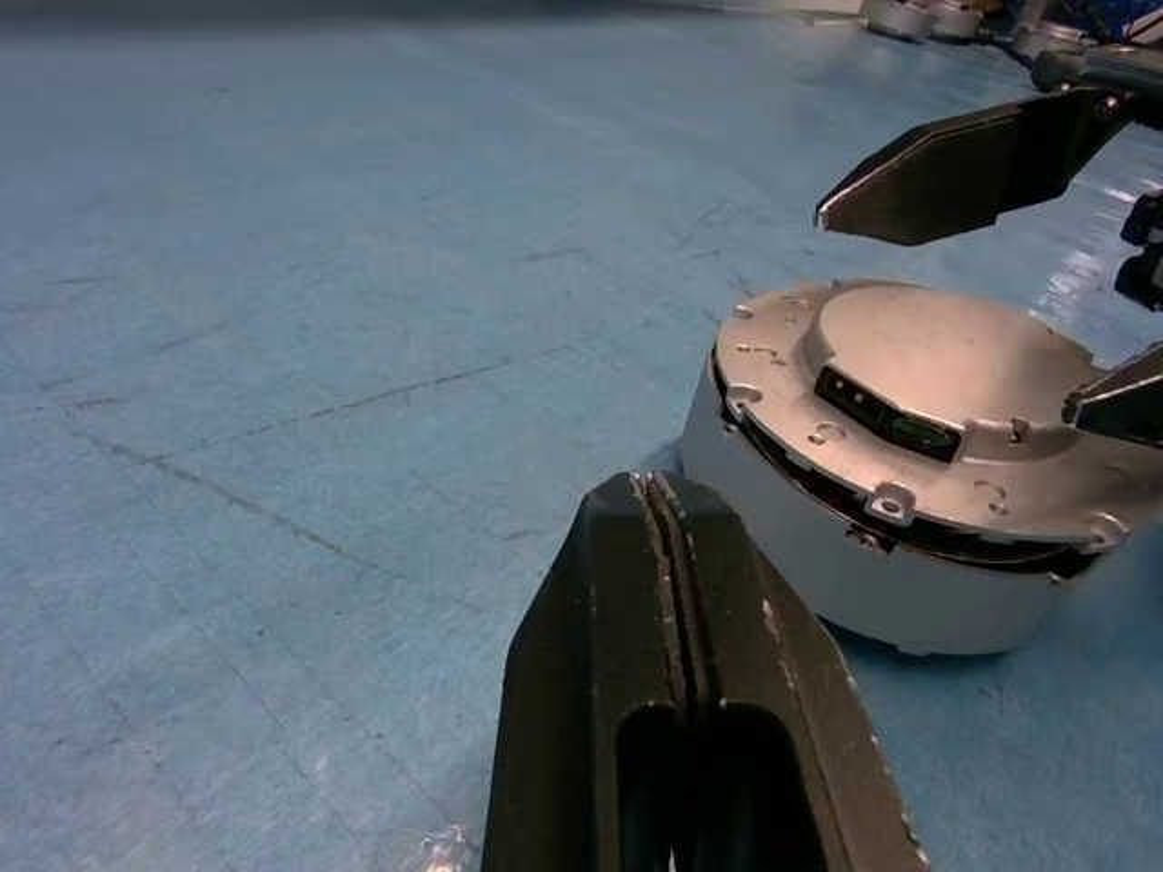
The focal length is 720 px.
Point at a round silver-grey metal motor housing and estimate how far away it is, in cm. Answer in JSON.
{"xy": [882, 435], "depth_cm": 13.5}
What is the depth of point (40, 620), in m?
0.120
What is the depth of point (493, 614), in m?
0.136
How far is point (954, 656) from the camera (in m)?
0.149
